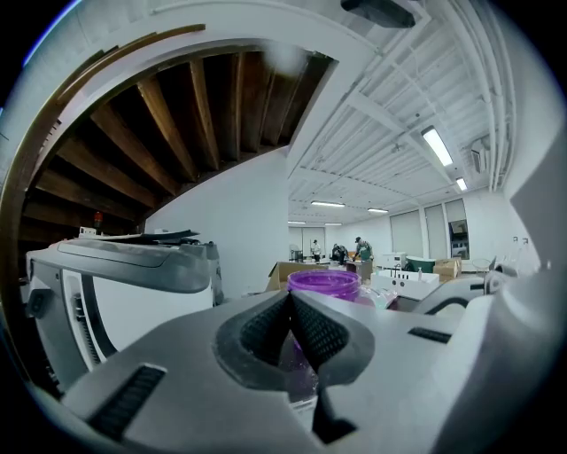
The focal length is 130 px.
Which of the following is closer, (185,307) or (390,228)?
(185,307)

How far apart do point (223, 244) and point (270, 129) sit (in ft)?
4.74

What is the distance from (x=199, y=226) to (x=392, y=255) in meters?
6.00

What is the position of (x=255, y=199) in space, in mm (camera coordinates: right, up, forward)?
(-387, 315, 1615)

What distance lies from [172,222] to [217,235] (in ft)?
1.80

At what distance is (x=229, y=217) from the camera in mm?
1478

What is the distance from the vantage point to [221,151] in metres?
1.27

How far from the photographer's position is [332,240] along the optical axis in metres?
5.83

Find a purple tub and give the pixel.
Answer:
(323, 285)

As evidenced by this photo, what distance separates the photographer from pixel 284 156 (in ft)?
5.92

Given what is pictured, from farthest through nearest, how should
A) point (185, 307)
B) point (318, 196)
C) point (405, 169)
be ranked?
point (318, 196), point (405, 169), point (185, 307)

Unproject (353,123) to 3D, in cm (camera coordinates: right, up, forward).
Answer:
(89.4, 136.0, 142.2)

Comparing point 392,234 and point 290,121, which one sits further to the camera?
point 392,234

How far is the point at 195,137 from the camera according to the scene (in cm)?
85.3

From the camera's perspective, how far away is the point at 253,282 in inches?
60.86

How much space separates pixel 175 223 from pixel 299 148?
1.79 meters

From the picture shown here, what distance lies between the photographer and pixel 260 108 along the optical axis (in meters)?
0.94

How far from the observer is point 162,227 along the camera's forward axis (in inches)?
46.43
